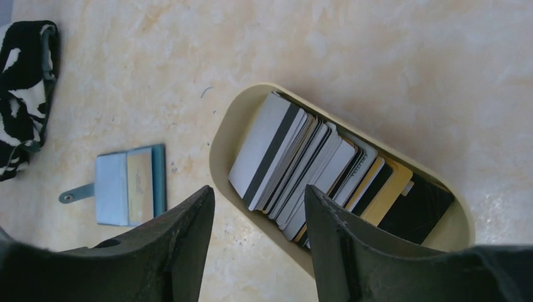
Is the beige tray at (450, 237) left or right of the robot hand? right
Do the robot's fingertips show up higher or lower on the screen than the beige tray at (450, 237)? higher
